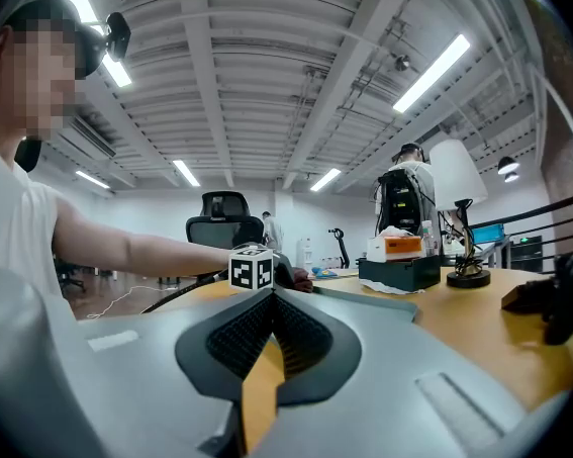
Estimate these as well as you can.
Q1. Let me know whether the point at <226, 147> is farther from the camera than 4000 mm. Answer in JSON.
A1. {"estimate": false}

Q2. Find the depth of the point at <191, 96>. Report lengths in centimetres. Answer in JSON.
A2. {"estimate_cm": 150.3}

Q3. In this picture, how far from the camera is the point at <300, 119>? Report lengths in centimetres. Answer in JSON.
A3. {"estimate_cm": 224.3}

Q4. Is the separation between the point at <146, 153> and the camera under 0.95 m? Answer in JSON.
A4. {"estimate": false}

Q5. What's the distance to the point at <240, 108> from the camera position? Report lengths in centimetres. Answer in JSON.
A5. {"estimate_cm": 191.3}

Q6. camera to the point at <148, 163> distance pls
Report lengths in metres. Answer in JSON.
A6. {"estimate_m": 2.838}

